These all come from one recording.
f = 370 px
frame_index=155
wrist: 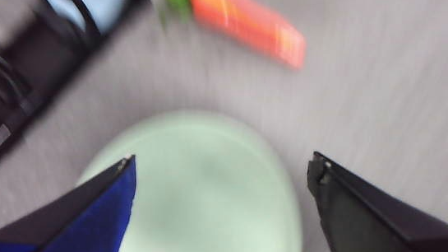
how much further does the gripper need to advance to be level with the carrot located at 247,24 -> 27.6 centimeters
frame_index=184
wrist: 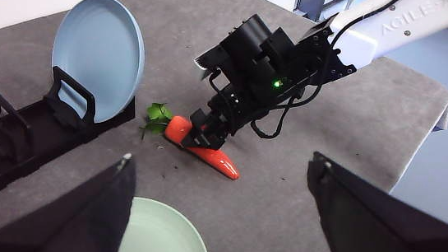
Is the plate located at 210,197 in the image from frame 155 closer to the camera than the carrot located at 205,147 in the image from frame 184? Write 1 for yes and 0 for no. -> 1
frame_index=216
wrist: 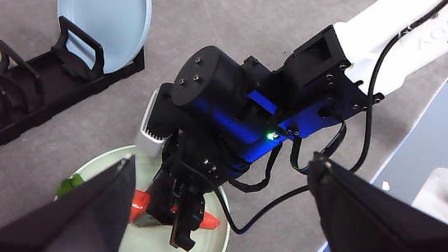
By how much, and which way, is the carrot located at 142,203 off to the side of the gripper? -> Left: 8.7 centimeters
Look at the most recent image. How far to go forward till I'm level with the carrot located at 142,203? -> 21.9 centimeters
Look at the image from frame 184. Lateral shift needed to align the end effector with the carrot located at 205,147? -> Left: 2.9 centimeters
